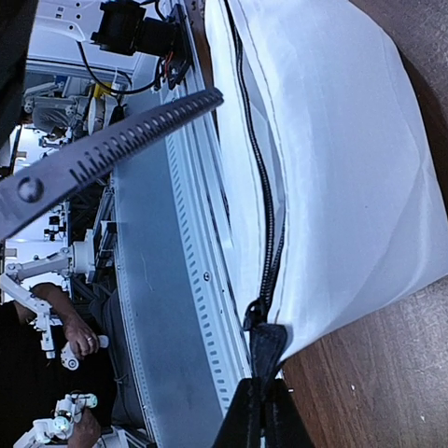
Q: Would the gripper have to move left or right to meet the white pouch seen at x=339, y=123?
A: Right, that's it.
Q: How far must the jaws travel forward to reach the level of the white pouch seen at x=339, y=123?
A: 0.04 metres more.
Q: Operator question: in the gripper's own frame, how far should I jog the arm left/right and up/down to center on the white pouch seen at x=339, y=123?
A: Shift 0.03 metres right and 0.08 metres up.
